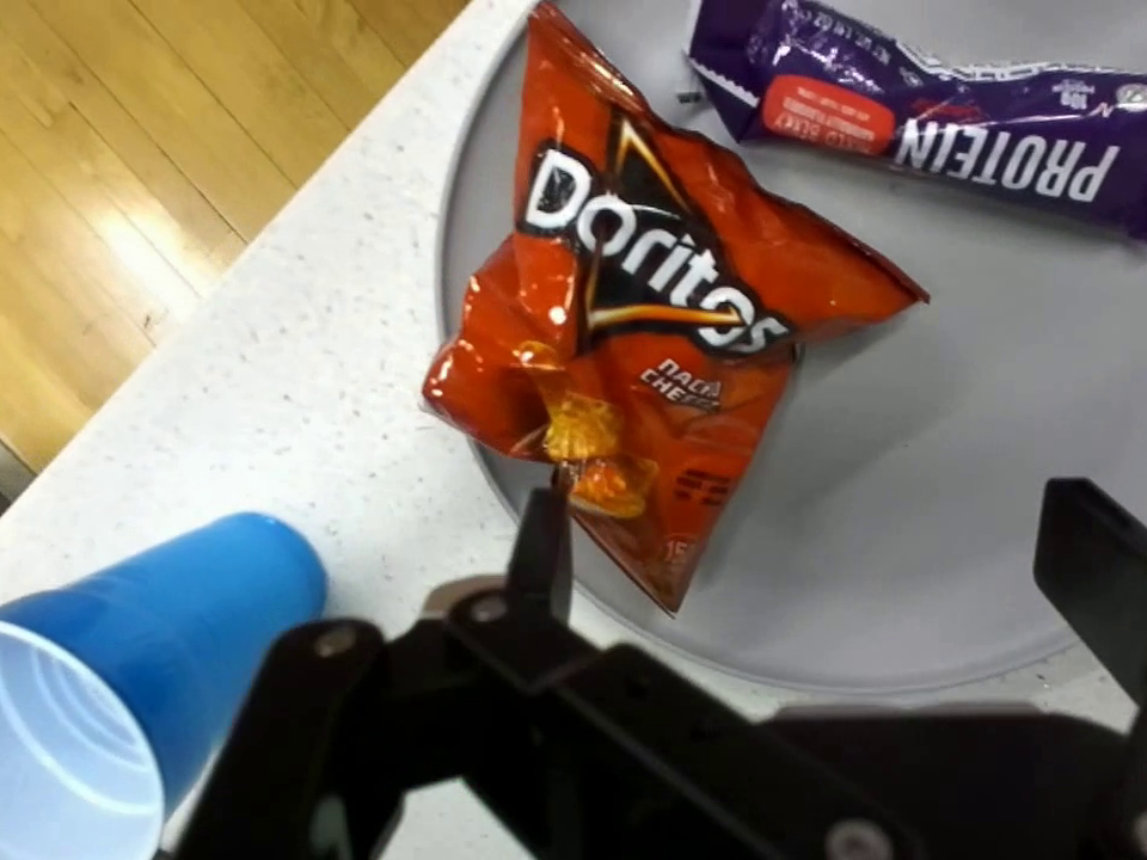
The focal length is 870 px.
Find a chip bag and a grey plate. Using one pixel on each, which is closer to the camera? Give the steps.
Chip bag: pixel (657, 288), depth ≈ 23.2 cm
Grey plate: pixel (1103, 360), depth ≈ 27.1 cm
Depths: 23.2 < 27.1
Closer to the camera: chip bag
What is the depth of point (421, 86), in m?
0.286
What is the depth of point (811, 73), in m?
0.237
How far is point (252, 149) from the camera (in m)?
1.204
